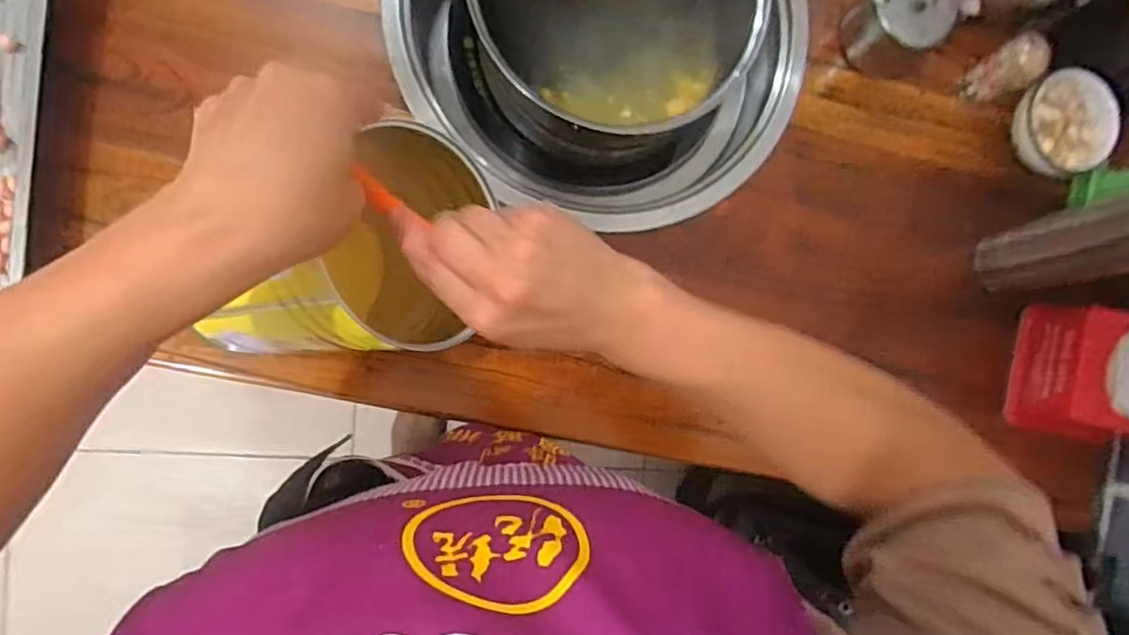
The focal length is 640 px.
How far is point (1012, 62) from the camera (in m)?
0.597
